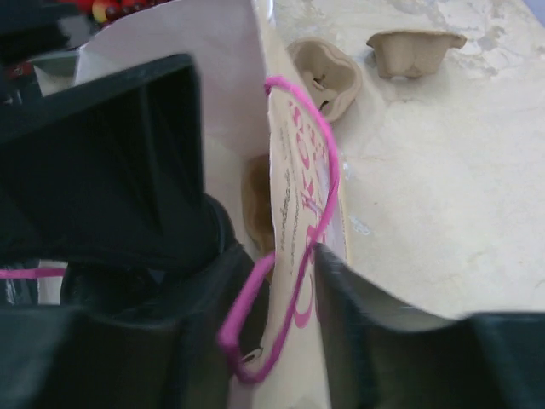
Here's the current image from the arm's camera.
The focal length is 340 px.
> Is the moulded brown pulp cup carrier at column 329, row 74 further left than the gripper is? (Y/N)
N
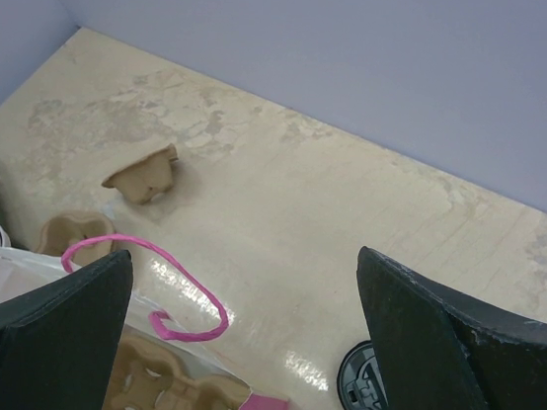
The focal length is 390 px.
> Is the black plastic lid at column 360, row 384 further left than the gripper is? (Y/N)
N
